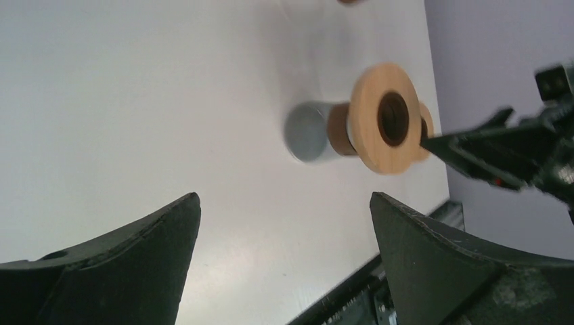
Q: Tell me the distance from the camera to point <239, 168>.
A: approx. 35.8 centimetres
Q: Give me the range from the camera to point <134, 179>.
A: approx. 28.5 centimetres
Q: how far is it point <145, 31> to point <19, 178>
A: approx. 17.3 centimetres
Q: Check: point <19, 178> nearer than 40 centimetres to camera? (Y/N)
A: Y
Q: What depth would a depth sensor at the camera report for point <49, 34>?
A: approx. 24.5 centimetres
Q: I'd like to know the distance between point <170, 176> and point <239, 168>.
A: approx. 8.3 centimetres
Q: Point <312, 49> and point <170, 176>: which one is nearer to the camera?
A: point <170, 176>
Q: distance from camera to point <145, 31>?
A: approx. 29.1 centimetres
